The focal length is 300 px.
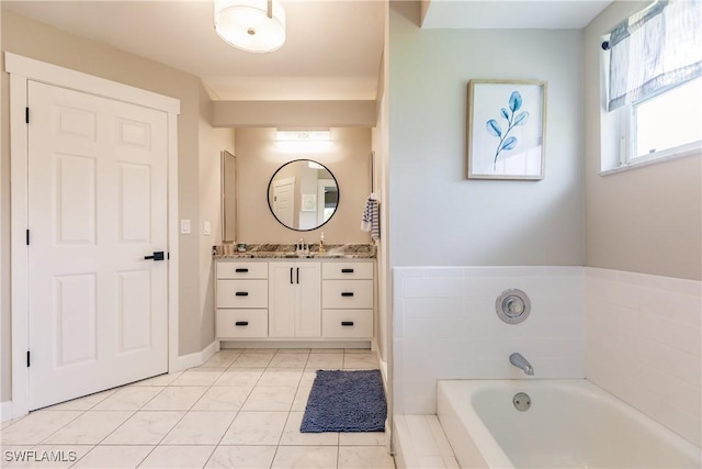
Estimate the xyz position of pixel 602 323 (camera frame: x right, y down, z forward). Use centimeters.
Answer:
(118, 42, 143)

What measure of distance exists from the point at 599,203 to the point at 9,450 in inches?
124

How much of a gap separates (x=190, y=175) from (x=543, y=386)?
2.76 m

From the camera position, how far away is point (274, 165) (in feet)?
11.3

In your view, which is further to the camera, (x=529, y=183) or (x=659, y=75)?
(x=529, y=183)

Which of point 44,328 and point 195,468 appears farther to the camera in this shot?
point 44,328

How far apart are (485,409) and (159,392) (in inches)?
81.9

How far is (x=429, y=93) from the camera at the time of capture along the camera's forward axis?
152 cm

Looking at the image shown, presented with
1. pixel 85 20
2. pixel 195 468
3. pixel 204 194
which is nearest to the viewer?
pixel 195 468

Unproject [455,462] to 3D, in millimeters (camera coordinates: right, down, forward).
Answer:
(399, 869, 1158)

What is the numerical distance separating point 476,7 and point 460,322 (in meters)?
1.48

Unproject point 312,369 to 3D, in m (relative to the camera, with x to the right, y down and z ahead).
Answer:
(-0.31, 1.09, 2.46)

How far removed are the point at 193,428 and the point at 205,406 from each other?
22cm

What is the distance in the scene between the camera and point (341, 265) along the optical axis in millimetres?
2846

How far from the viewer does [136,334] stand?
2.26 meters

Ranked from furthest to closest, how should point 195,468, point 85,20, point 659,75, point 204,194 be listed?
point 204,194, point 85,20, point 195,468, point 659,75

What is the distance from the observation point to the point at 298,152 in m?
3.45

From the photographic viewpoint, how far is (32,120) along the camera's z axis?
1.86 meters

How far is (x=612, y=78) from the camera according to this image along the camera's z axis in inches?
54.8

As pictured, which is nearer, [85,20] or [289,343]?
[85,20]

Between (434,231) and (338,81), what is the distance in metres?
1.84

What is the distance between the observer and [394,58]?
151 centimetres

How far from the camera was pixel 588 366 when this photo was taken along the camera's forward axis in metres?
1.50
